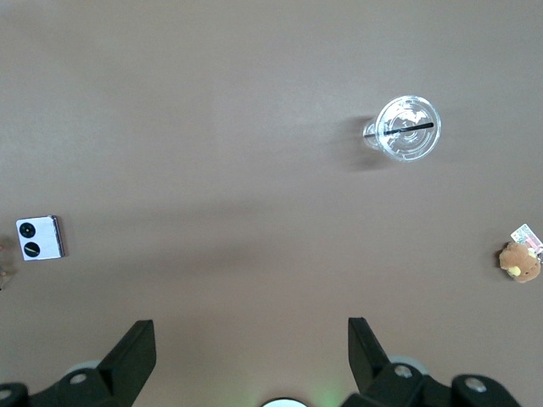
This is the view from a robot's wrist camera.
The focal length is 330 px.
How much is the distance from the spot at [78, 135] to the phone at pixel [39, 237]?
About 21.8 cm
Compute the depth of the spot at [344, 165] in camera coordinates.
About 63.2 cm
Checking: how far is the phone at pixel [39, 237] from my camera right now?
About 64.3 cm
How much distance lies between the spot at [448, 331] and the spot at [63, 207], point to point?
About 83.1 cm
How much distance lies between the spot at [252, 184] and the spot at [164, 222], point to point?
About 19.3 cm
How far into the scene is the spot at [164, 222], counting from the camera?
About 65.4 cm
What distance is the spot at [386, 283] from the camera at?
About 66.8 cm
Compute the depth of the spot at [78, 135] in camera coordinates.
About 62.8 cm
